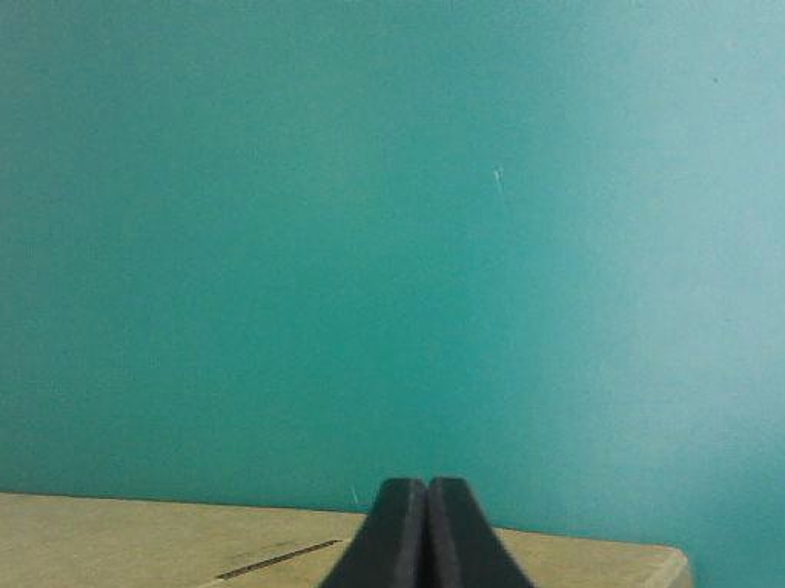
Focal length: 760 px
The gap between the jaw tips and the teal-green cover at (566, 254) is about 21 centimeters.
